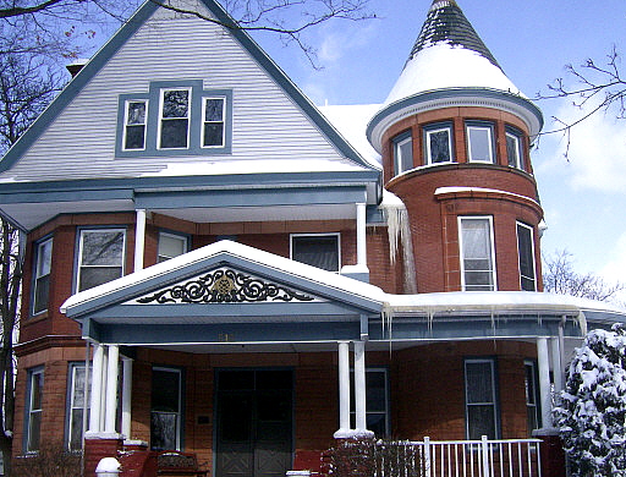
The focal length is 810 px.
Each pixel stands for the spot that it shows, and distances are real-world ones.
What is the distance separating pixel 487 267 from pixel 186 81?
7.83 meters

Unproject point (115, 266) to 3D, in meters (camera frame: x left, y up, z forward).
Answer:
(4.17, -0.58, 17.24)

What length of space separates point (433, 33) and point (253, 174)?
24.0ft

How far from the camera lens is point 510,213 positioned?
18357 millimetres

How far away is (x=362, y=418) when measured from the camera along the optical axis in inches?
543

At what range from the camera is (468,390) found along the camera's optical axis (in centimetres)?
1659

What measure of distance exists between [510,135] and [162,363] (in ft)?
31.7

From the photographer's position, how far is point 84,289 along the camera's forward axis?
56.3 ft

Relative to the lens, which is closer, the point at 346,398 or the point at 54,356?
the point at 346,398

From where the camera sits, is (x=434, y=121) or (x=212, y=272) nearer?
(x=212, y=272)

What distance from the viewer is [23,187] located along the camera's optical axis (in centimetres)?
1719

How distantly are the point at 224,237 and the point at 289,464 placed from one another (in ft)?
16.8

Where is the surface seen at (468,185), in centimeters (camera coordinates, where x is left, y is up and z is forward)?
(-352, 120, 1837)

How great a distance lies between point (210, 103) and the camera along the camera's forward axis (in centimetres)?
1804

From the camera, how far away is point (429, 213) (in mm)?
18462

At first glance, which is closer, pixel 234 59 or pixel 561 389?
pixel 561 389

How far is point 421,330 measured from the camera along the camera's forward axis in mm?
14618

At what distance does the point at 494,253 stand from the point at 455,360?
2735mm

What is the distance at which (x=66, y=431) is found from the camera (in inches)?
637

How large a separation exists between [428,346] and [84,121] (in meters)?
8.91

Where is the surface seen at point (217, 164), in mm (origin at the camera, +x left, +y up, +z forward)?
(2038, 1571, 17359)
